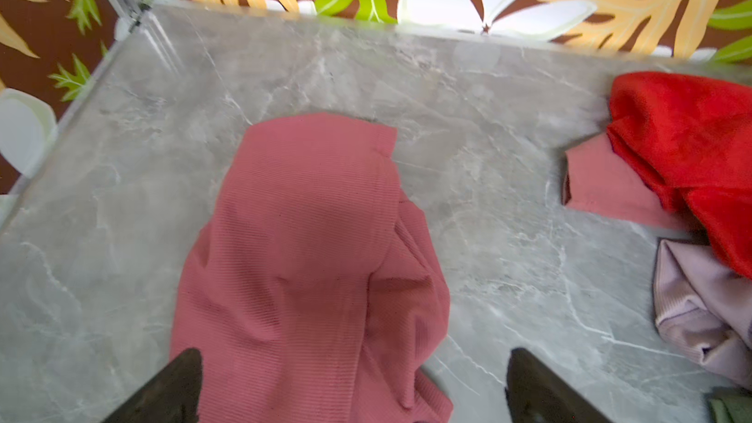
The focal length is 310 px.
How far is the dusty pink cloth located at (305, 254) laterally from where the fingertips are? Use a full sentence.

Taken left-right from the claw, the dusty pink cloth located at (305, 254) is located 3.1 cm to the left.

How far is the pale lilac cloth located at (715, 316) laterally from where the fingertips are? Use a full sentence.

Taken left-right from the claw, the pale lilac cloth located at (715, 316) is located 26.8 cm to the right.

Distance from the jaw tips to the dusty pink cloth located at (305, 254) along the approach axis? Use a full sentence.

Along the tool axis, the dusty pink cloth located at (305, 254) sits beyond the tool tip by 11.2 cm.

